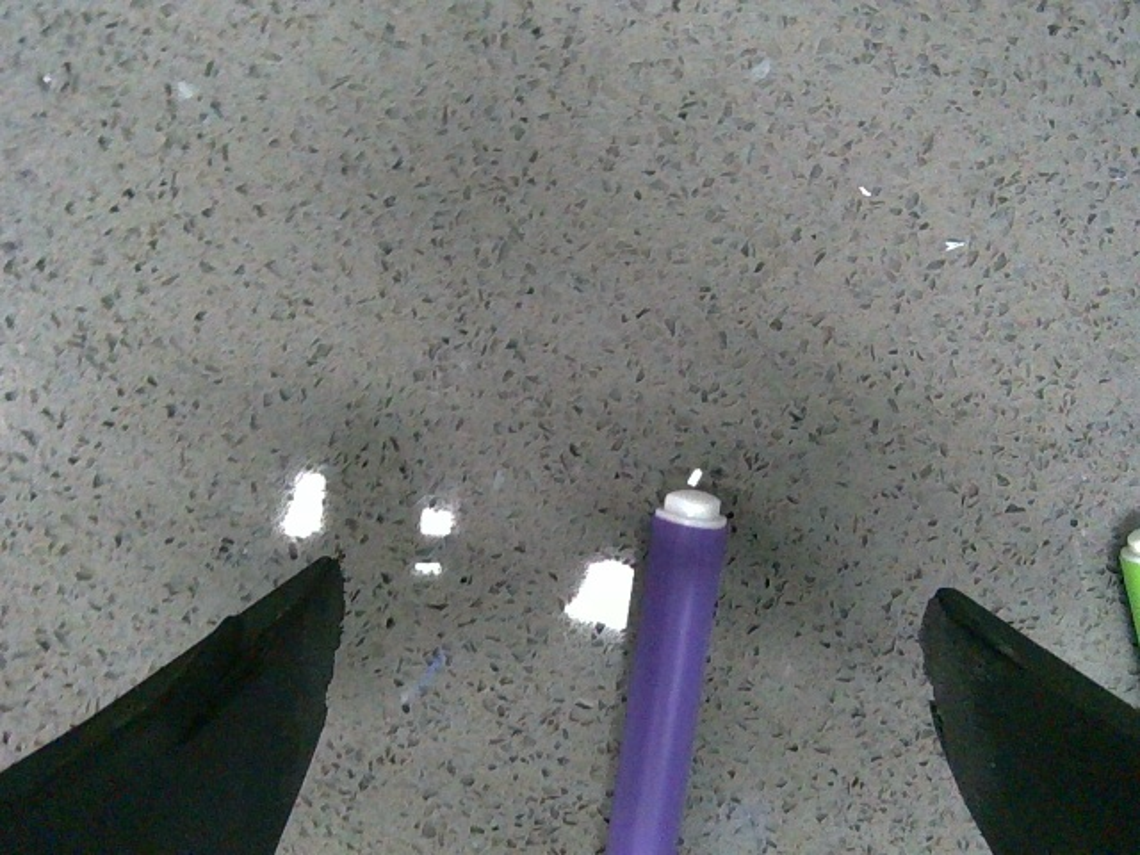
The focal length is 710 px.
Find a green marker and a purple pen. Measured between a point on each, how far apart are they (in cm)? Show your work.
Green marker: at (1130, 556), depth ≈ 15.8 cm
Purple pen: at (690, 529), depth ≈ 14.2 cm
Gap across the image ≈ 10.2 cm
Depth gap = 15.8 − 14.2 = 1.6 cm
Total distance = √(gap across the image² + depth gap²) = √(10.2² + 1.6²) = 10.3 cm
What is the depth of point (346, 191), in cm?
14.6
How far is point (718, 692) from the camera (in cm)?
15.9
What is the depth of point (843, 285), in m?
0.16
